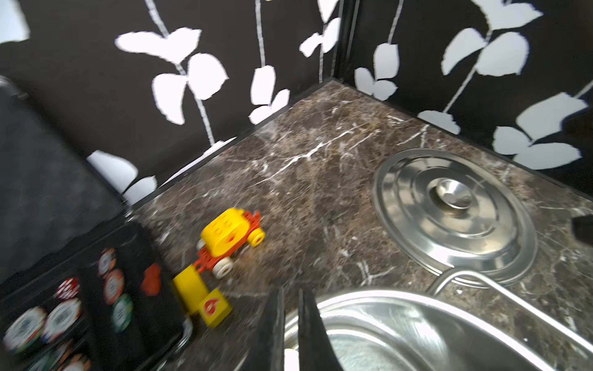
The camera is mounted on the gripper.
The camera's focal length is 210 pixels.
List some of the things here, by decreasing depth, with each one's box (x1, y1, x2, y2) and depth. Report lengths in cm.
white object: [418, 110, 460, 134]; 56.3 cm
white object: [441, 28, 486, 75]; 44.7 cm
white object: [476, 32, 529, 76]; 41.7 cm
white object: [188, 53, 229, 100]; 39.6 cm
white object: [152, 73, 187, 125]; 36.0 cm
silver metal lid: [373, 149, 537, 285]; 35.5 cm
white object: [115, 27, 201, 64]; 33.6 cm
poker chip: [98, 248, 116, 276]; 30.7 cm
white object: [212, 257, 234, 279]; 29.9 cm
yellow toy block: [173, 265, 208, 315]; 29.3 cm
poker chip: [56, 277, 80, 300]; 29.0 cm
poker chip: [104, 269, 124, 305]; 28.8 cm
poker chip: [41, 299, 81, 343]; 27.9 cm
poker chip: [112, 294, 133, 332]; 27.0 cm
yellow toy block: [199, 288, 232, 328]; 26.7 cm

